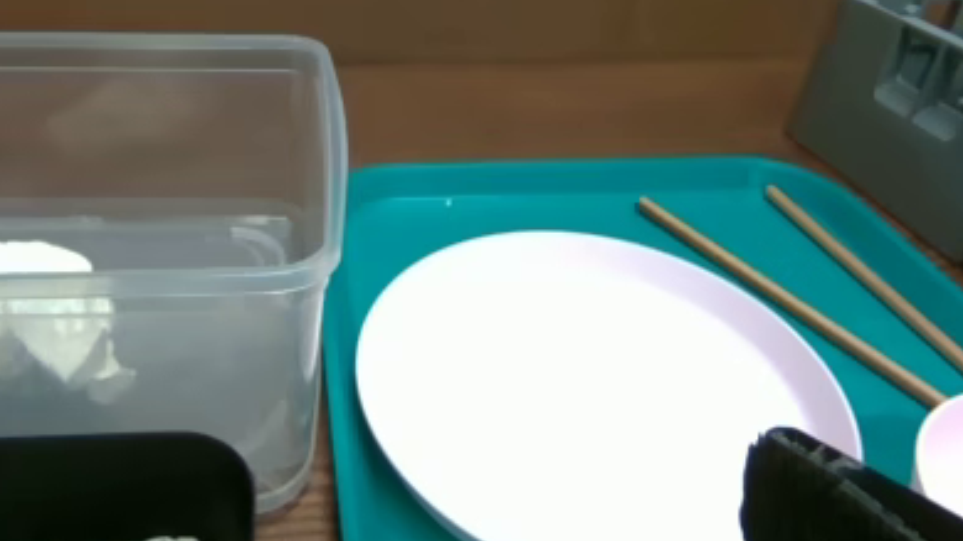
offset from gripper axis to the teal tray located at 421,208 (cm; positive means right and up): +3.0, -13.8
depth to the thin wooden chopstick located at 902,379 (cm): 33.5
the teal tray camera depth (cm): 44.0
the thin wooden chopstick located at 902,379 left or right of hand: right
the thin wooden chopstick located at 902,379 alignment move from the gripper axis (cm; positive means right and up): +22.7, -15.2
